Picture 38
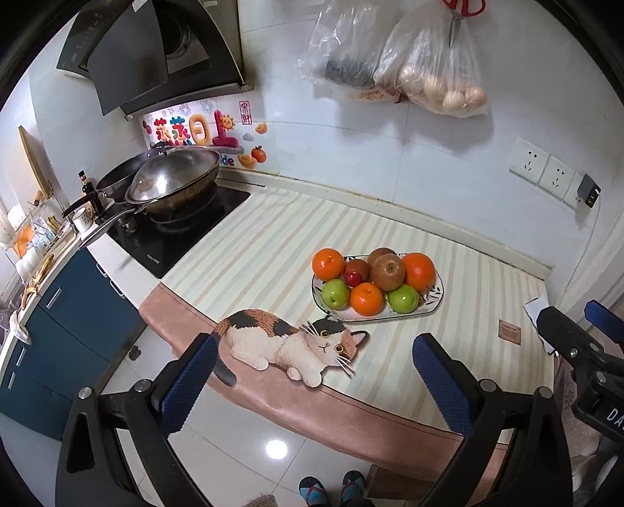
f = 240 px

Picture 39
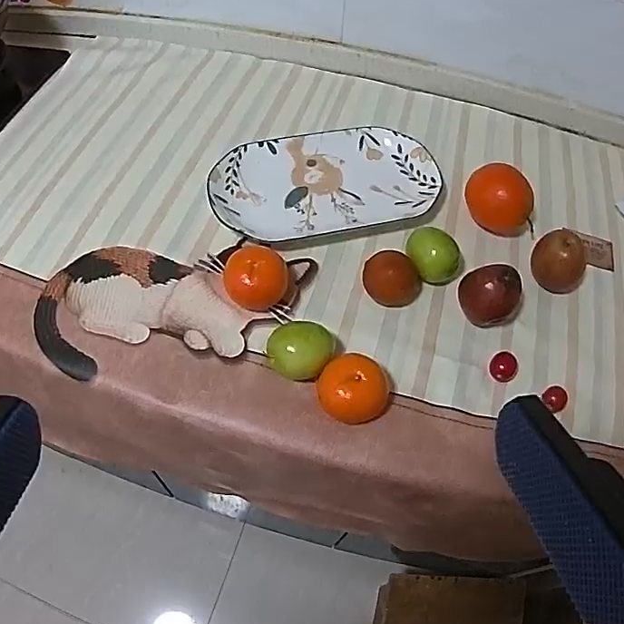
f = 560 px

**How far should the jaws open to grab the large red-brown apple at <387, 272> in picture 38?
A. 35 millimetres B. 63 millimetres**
B

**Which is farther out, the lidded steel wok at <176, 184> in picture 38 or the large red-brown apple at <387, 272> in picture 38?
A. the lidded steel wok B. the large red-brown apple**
A

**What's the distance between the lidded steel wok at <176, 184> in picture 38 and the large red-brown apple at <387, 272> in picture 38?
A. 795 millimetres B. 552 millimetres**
B

